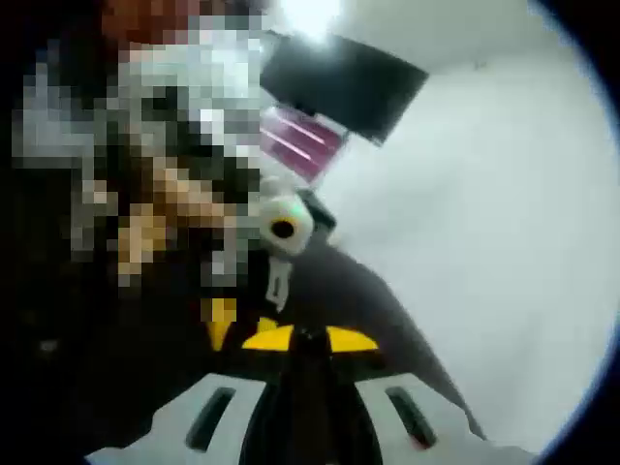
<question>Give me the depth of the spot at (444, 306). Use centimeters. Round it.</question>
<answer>I'd estimate 52 cm.</answer>
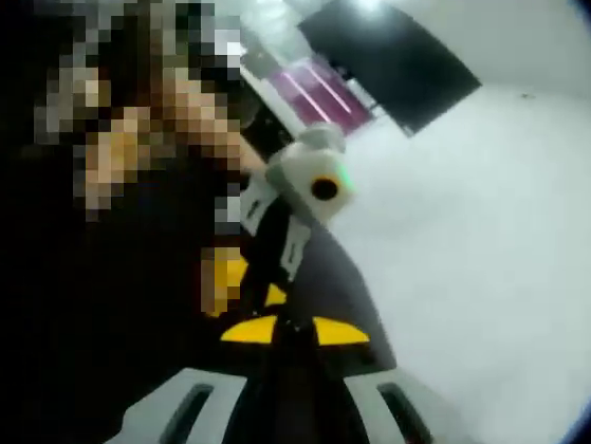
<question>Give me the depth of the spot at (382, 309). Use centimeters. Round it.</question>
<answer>I'd estimate 68 cm.</answer>
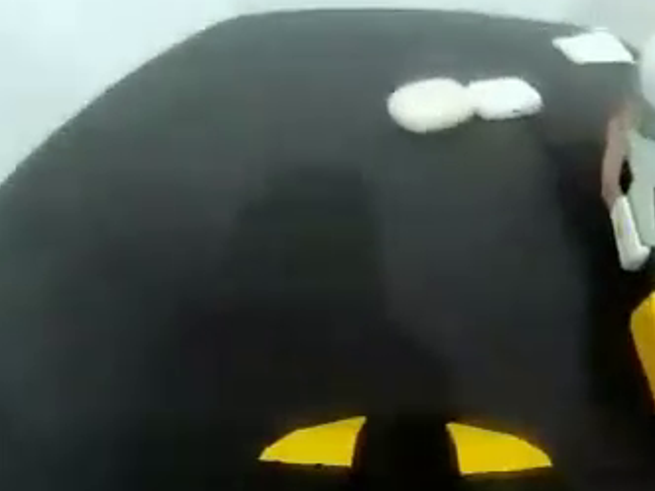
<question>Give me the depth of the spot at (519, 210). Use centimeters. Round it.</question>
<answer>I'd estimate 21 cm.</answer>
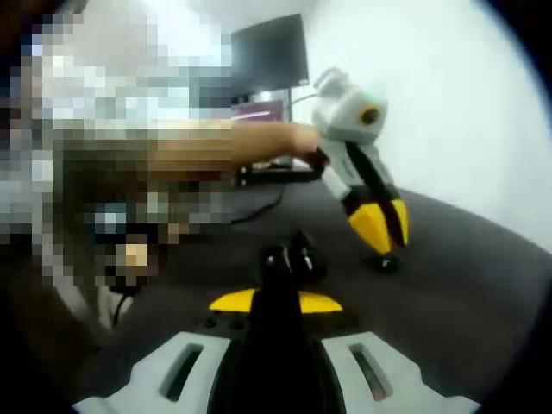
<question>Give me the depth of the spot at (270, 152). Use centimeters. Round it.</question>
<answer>I'd estimate 22 cm.</answer>
